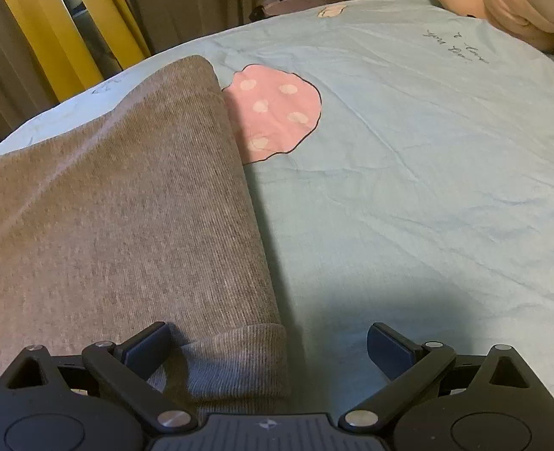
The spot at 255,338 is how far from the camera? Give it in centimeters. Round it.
Approximately 13 cm

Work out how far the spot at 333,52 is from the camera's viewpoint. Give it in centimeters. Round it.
Approximately 29 cm

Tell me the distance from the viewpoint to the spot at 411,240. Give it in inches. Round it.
Approximately 7 in

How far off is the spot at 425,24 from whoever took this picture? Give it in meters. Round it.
Approximately 0.32 m

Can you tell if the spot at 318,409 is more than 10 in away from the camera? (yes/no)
No

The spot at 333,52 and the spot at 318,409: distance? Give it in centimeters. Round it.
Approximately 31 cm

